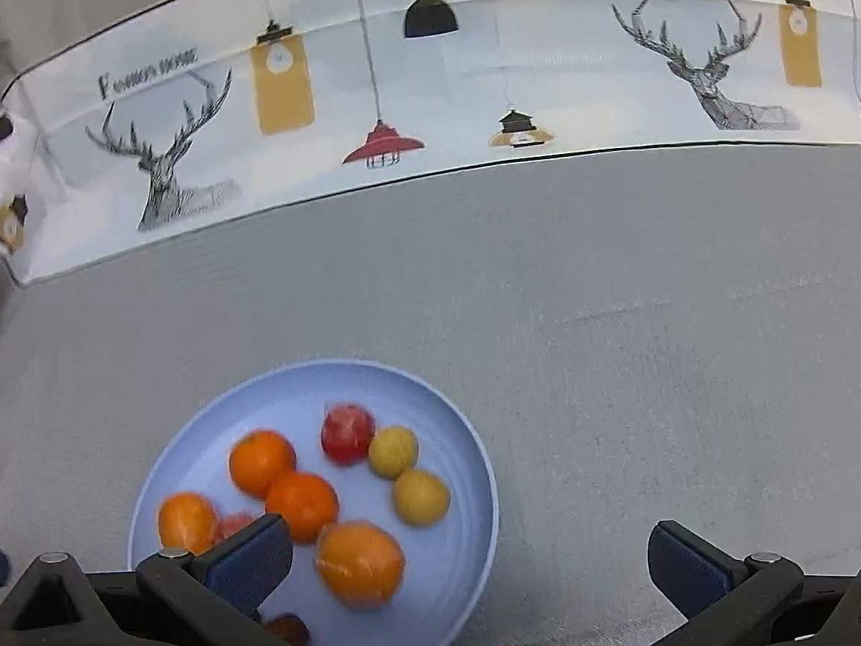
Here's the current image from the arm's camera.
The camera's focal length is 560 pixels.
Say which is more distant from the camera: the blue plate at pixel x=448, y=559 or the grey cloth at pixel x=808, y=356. the grey cloth
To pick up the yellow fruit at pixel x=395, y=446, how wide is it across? 2.7 centimeters
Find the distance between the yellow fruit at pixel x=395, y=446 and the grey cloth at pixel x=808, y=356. 25.3 centimeters
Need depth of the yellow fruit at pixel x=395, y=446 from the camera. 27.3 centimeters
